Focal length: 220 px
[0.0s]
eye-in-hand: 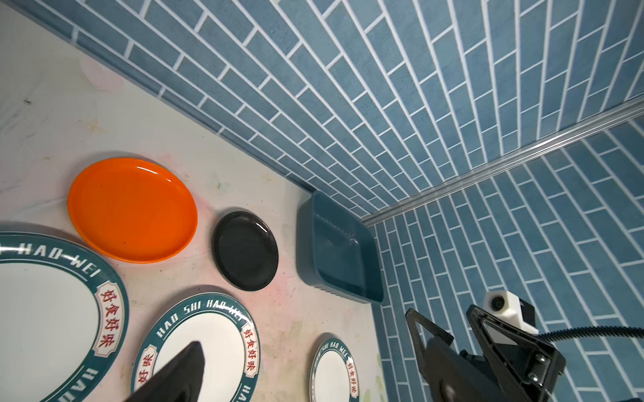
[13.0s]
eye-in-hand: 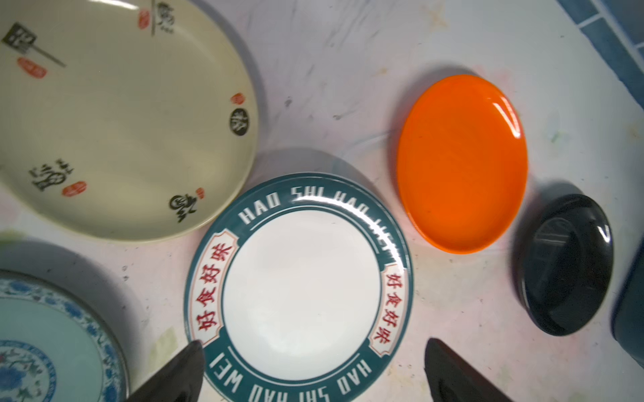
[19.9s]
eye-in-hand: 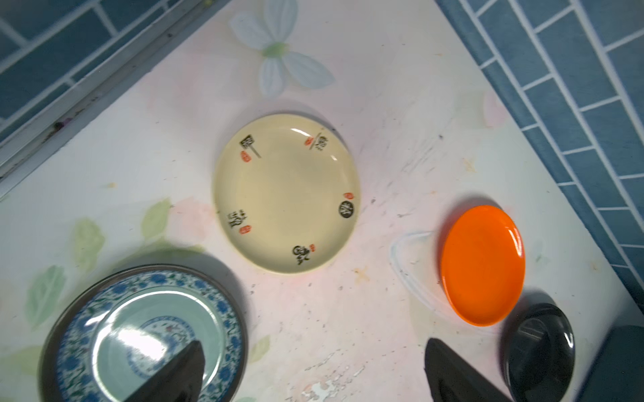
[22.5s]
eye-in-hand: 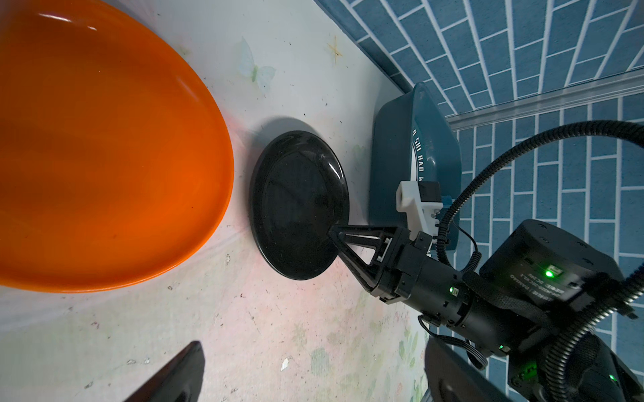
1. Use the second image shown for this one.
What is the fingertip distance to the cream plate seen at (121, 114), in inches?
The cream plate seen at (121, 114) is 7.1 inches away.
